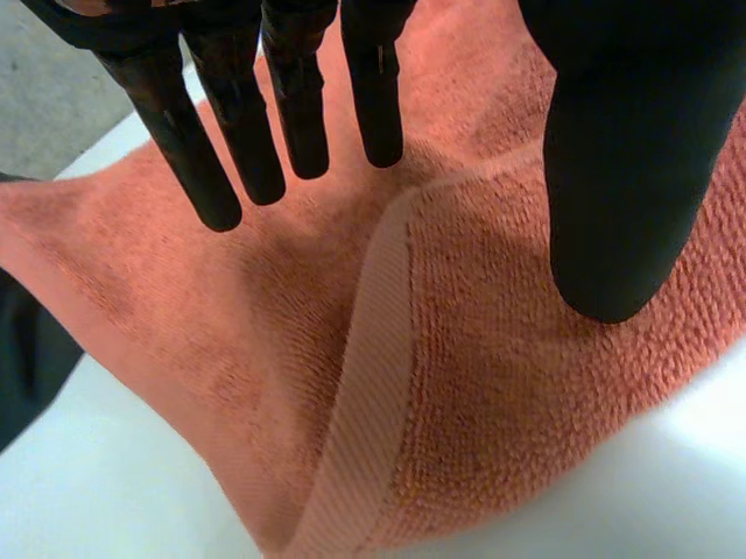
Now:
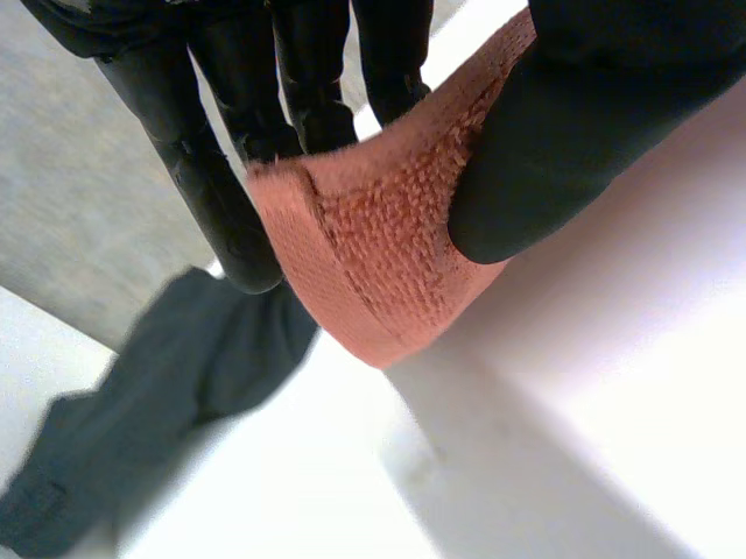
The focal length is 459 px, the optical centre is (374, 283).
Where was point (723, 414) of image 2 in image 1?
out of view
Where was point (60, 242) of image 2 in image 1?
out of view
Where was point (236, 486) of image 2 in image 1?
out of view
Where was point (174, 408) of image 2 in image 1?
out of view
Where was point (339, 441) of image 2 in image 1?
out of view
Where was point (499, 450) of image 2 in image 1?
out of view
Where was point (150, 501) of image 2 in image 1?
out of view
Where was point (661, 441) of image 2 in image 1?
out of view
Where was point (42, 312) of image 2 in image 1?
out of view
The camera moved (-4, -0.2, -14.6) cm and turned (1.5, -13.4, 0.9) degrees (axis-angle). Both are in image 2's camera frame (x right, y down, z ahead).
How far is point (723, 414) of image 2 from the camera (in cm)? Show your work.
Same point in image 1: out of view, so can't triangulate
Depth: about 22.1 cm
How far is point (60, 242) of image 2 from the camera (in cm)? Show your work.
Same point in image 1: out of view, so can't triangulate
Depth: about 64.0 cm
